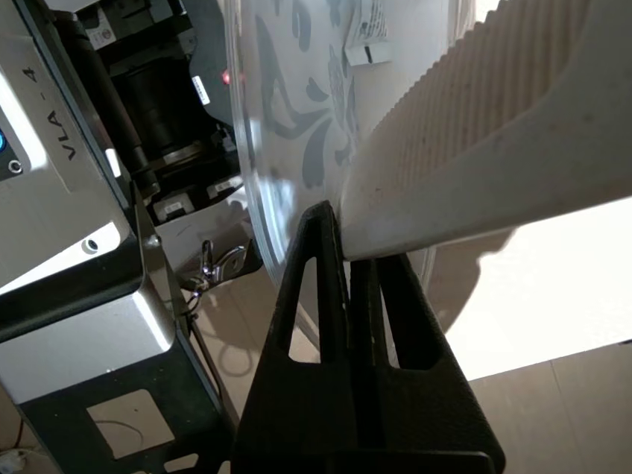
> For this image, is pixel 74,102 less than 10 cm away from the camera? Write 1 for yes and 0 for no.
0
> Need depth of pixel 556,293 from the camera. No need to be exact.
21 cm.
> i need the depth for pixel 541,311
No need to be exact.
22 cm.
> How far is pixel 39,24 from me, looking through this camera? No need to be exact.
32 cm.
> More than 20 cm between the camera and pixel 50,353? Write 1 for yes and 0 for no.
1
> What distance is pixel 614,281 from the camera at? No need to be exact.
21 cm.
